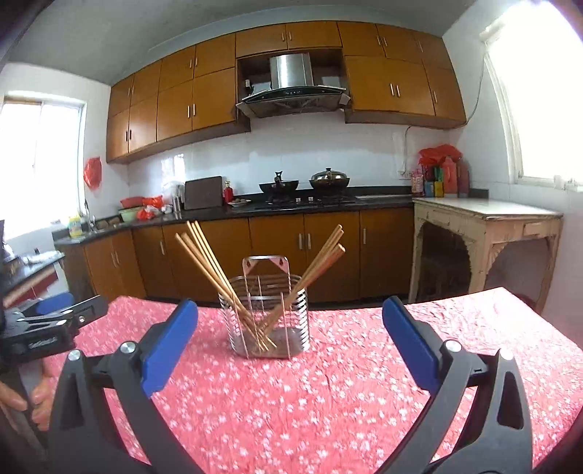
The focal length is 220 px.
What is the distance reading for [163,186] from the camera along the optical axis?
208.6cm

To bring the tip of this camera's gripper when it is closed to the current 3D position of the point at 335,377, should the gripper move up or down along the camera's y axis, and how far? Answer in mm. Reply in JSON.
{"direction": "down", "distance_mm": 183}

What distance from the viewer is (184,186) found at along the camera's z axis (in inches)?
78.82

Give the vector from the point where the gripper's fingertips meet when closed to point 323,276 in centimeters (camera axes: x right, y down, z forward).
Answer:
(23.2, 23.8, 142.3)

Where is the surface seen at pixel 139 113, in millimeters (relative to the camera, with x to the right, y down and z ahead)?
(-1472, -1209, 1565)

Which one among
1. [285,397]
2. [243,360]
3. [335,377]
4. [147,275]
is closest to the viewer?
[285,397]

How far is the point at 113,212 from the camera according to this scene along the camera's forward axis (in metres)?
1.894

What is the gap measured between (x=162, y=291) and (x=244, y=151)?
4.863ft

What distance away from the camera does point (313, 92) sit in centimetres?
136.9

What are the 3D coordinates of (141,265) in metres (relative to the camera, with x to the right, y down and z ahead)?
(-1.354, 0.254, 1.695)

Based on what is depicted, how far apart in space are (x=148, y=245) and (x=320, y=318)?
1727 mm

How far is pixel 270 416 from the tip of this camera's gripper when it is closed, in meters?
0.231

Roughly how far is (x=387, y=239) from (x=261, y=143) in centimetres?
136.2

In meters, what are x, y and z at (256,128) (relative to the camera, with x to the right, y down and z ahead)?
(-0.314, -1.017, 1.888)

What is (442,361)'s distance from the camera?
0.194 ft

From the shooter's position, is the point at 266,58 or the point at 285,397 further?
the point at 266,58

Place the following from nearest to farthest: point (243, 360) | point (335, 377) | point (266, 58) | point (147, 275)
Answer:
1. point (335, 377)
2. point (243, 360)
3. point (266, 58)
4. point (147, 275)

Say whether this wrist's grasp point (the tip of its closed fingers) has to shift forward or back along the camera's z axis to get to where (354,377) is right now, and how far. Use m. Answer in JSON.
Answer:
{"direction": "forward", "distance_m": 0.164}

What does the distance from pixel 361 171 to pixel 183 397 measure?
200.4cm

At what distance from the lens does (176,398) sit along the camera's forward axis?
24.7 cm

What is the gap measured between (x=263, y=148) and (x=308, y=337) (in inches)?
73.22

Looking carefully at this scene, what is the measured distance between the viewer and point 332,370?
0.314m

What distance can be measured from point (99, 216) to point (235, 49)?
6.789 feet

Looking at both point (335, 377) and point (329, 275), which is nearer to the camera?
point (335, 377)

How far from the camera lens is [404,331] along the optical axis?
3.36 inches

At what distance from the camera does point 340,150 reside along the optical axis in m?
1.863

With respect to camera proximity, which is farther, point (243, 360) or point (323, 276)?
point (323, 276)
